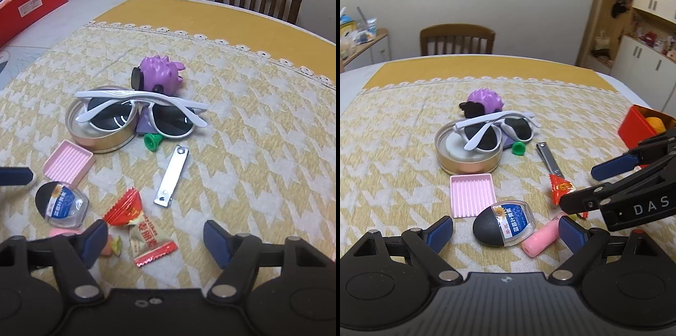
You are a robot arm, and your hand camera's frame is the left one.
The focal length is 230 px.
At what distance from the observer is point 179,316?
0.158 feet

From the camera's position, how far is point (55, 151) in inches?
8.54

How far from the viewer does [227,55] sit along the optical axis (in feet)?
0.997

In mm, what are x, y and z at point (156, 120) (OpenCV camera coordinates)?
(-11, -46, 222)

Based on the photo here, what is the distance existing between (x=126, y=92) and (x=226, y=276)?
0.177m

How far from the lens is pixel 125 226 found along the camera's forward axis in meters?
0.185

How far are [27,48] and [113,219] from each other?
1.496 feet

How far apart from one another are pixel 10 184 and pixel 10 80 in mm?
268

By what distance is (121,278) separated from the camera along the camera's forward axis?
163mm

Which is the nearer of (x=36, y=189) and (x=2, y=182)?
(x=2, y=182)

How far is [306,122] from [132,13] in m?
0.400

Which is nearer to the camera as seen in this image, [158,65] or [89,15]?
[158,65]

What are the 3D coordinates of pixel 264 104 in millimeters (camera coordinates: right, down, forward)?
(114, -75, 250)

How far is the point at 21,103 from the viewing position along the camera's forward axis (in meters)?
0.282

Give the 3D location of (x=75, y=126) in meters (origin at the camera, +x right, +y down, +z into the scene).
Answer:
(-0.091, -0.041, 0.214)

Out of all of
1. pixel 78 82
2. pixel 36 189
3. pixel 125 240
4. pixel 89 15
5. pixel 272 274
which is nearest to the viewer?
pixel 272 274

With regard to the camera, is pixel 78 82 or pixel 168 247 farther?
pixel 78 82

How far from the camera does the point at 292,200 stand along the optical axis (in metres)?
0.189

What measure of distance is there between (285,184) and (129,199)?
0.142m

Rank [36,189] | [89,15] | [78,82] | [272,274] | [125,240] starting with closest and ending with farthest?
[272,274], [125,240], [36,189], [78,82], [89,15]

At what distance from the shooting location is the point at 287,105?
24.9 cm

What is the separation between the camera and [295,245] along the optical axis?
80 mm

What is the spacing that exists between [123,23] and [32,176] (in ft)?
1.134
